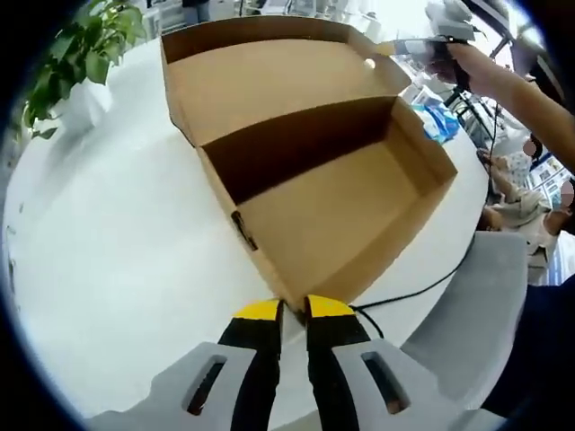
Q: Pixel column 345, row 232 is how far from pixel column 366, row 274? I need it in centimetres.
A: 7.1 cm
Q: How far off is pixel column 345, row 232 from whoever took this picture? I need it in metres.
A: 0.218 m
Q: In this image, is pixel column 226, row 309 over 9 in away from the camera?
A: Nope
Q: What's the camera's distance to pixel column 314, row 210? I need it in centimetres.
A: 22.2 cm
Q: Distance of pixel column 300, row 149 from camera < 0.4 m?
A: Yep
